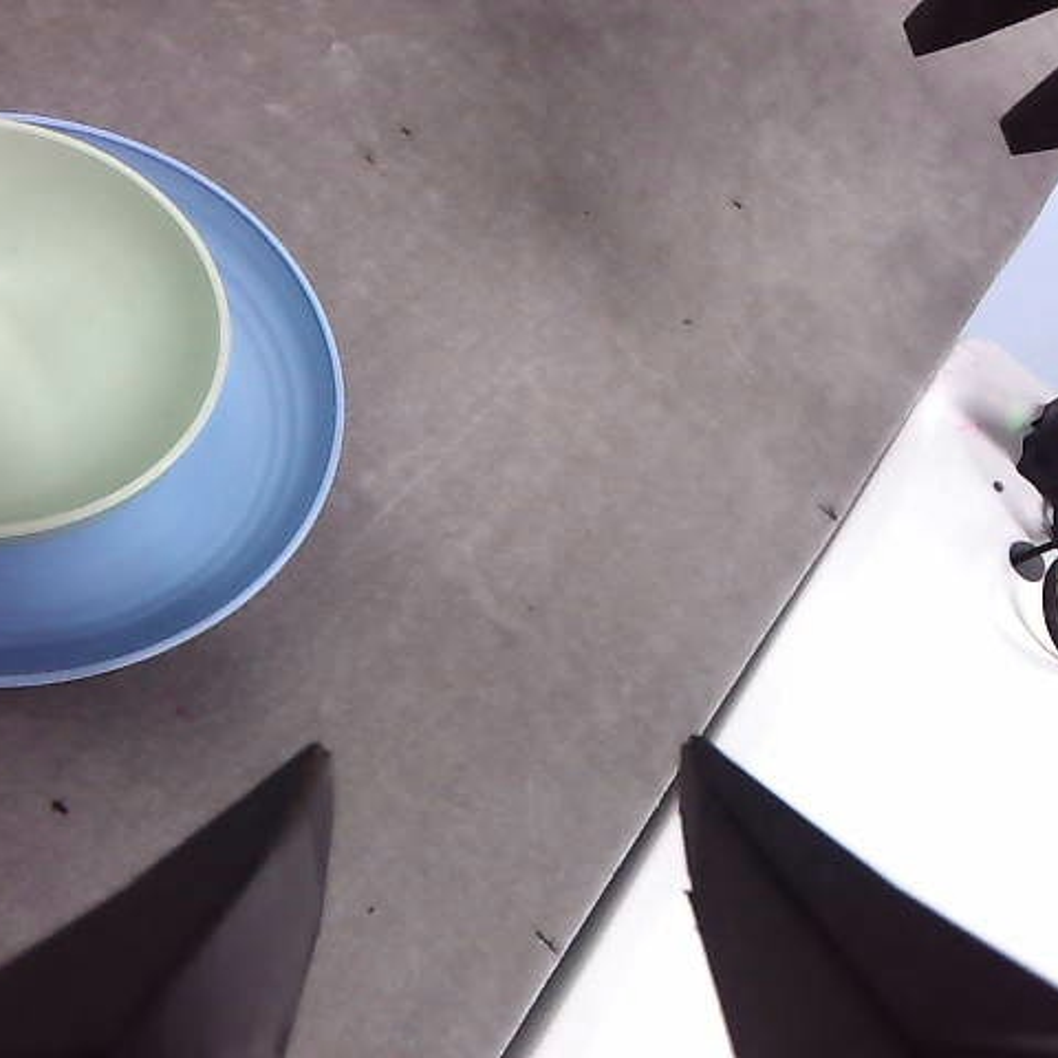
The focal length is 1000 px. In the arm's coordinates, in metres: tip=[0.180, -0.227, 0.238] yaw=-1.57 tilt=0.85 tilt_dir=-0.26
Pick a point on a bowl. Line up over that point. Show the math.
Bowl: at (12, 309)
Going straight down, the gripper lands at: (313, 925)
Gap right in the image ≈ -0.110 m
Gap up in the image ≈ 0.165 m
Image right, in the arm's axes = (cos(yaw), sin(yaw)) = (cos(-1.57), sin(-1.57)) = (0.001, -1.000)
Image up, in the arm's axes = (-sin(yaw), cos(yaw)) = (1.000, 0.001)
Move = gap right · image right + gap up · image up = -0.110 · (0.001, -1.000) + 0.165 · (1.000, 0.001) = (0.165, 0.110) m
Target = tip + move = (0.180, -0.227) + (0.165, 0.110) = (0.345, -0.117) m
Length of the move = √(0.165² + 0.110²) = 0.198 m
Lined up before the move (within 0.02 m)? 0.198 ≥ 0.02, so no
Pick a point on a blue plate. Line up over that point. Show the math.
Blue plate: at (84, 600)
Going straight down, the gripper lands at: (313, 925)
Gap right in the image ≈ -0.077 m
Gap up in the image ≈ 0.082 m
Image right, in the arm's axes = (cos(yaw), sin(yaw)) = (cos(-1.57), sin(-1.57)) = (0.001, -1.000)
Image up, in the arm's axes = (-sin(yaw), cos(yaw)) = (1.000, 0.001)
Move = gap right · image right + gap up · image up = -0.077 · (0.001, -1.000) + 0.082 · (1.000, 0.001) = (0.082, 0.077) m
Target = tip + move = (0.180, -0.227) + (0.082, 0.077) = (0.262, -0.150) m
Length of the move = √(0.082² + 0.077²) = 0.112 m
Lined up before the move (within 0.02 m)? 0.112 ≥ 0.02, so no
